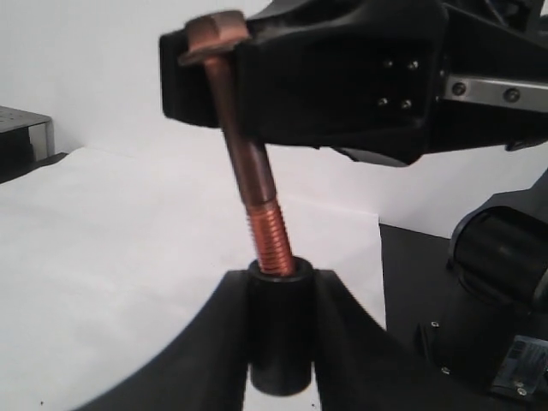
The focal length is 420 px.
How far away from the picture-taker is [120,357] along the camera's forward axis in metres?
0.38

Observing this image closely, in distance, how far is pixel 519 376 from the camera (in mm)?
405

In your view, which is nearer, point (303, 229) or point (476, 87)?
point (476, 87)

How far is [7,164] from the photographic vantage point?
76.3 cm

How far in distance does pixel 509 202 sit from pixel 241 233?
354mm

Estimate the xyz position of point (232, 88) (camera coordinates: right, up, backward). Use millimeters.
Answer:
(-11, 25, -106)

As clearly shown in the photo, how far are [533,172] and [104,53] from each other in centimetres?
74.9

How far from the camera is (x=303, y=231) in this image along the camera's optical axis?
66.4 centimetres

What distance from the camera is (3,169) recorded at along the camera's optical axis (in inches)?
29.59

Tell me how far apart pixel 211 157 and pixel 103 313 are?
40.0 cm

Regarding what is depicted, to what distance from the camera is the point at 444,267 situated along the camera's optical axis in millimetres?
632

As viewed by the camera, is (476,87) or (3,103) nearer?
(476,87)

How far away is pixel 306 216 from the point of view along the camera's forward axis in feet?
2.36

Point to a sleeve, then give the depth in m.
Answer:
(279, 359), 0.106 m

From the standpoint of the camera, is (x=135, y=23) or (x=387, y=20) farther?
(x=135, y=23)

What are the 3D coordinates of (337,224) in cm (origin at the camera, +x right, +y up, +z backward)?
(10.6, -6.3, -70.6)

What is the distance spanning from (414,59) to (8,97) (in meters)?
0.94

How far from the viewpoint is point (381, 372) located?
6.9 cm
